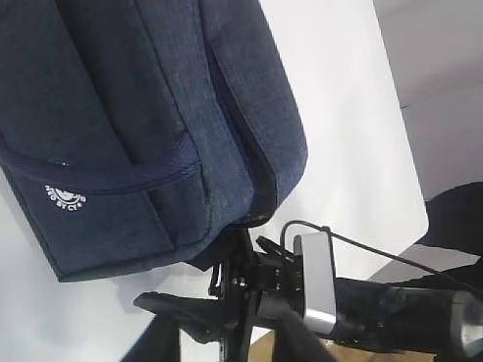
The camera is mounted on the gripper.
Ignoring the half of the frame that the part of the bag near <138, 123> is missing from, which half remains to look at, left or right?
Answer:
left
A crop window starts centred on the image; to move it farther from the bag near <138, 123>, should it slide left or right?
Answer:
right
